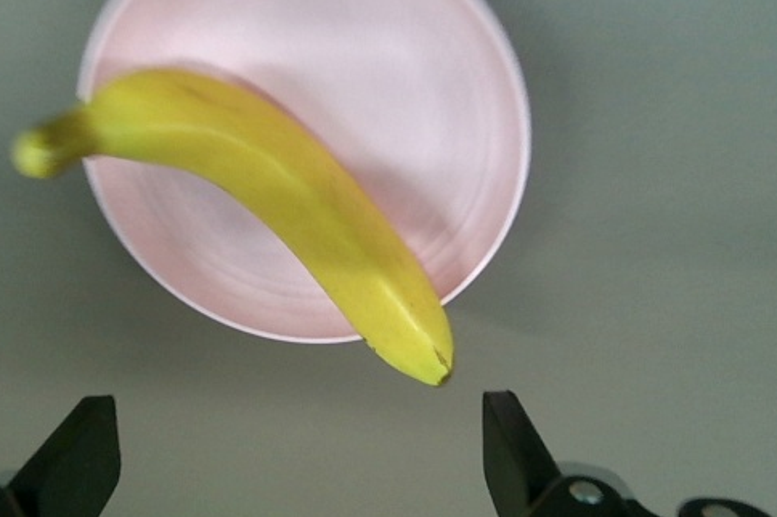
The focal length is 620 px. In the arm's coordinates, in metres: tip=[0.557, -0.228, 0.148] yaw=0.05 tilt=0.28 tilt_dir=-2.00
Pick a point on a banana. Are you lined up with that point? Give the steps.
Banana: at (204, 126)
Spot straight below the gripper: (344, 242)
Offset right in the picture: about -0.053 m
Offset up in the picture: about 0.049 m
Picture right, in the arm's axes = (cos(yaw), sin(yaw)) = (cos(0.05), sin(0.05)) = (0.999, 0.050)
Picture up, in the arm's axes = (-sin(yaw), cos(yaw)) = (-0.050, 0.999)
Move = offset right * picture right + offset up * picture up = -0.053 * (0.999, 0.050) + 0.049 * (-0.050, 0.999) = (-0.055, 0.046) m
Goal = tip + move = (0.557, -0.228) + (-0.055, 0.046) = (0.502, -0.182) m
Distance to move = sqrt((-0.055)^2 + 0.046^2) = 0.072 m
Lined up (within 0.02 m)? 0.072 >= 0.02, so no
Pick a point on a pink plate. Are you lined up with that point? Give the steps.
Pink plate: at (315, 5)
Spot straight below the gripper: (344, 242)
Offset right in the picture: about -0.017 m
Offset up in the picture: about 0.089 m
Picture right, in the arm's axes = (cos(yaw), sin(yaw)) = (cos(0.05), sin(0.05)) = (0.999, 0.050)
Picture up, in the arm's axes = (-sin(yaw), cos(yaw)) = (-0.050, 0.999)
Move = offset right * picture right + offset up * picture up = -0.017 * (0.999, 0.050) + 0.089 * (-0.050, 0.999) = (-0.021, 0.088) m
Goal = tip + move = (0.557, -0.228) + (-0.021, 0.088) = (0.536, -0.140) m
Distance to move = sqrt((-0.021)^2 + 0.088^2) = 0.090 m
Lined up (within 0.02 m)? 0.090 >= 0.02, so no
